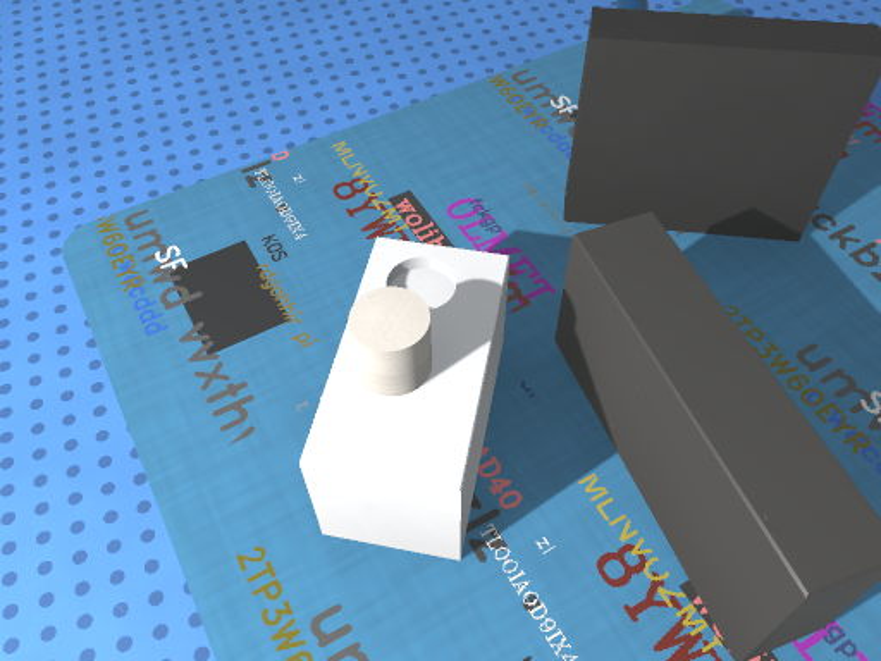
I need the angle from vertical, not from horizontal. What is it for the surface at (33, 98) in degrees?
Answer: 90
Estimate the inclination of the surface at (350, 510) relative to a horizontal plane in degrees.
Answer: 90
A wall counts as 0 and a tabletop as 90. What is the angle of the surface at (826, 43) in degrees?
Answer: 89
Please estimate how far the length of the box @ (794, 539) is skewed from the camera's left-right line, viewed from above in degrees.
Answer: 70
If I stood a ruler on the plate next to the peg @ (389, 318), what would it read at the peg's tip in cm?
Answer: 2.4
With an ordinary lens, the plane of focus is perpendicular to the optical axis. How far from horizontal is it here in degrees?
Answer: 37
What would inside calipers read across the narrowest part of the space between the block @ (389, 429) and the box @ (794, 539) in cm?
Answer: 2.1
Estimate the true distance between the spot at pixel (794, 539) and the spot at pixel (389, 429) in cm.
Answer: 11.6
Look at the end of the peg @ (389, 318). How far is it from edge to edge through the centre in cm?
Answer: 2.4
